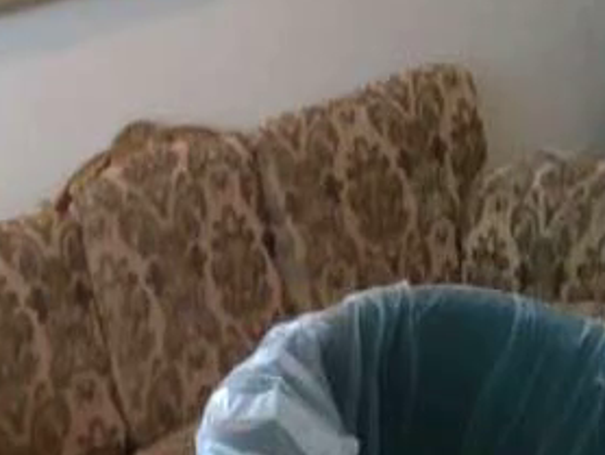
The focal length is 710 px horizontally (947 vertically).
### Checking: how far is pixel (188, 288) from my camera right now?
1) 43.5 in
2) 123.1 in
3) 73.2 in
3)

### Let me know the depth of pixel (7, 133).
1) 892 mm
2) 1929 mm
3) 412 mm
2)

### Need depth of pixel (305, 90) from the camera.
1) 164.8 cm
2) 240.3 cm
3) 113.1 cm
2)

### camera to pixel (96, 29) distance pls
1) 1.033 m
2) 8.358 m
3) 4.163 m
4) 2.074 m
4)

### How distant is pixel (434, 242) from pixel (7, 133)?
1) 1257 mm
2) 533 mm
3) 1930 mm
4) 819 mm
1)

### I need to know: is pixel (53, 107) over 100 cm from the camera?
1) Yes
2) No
1)

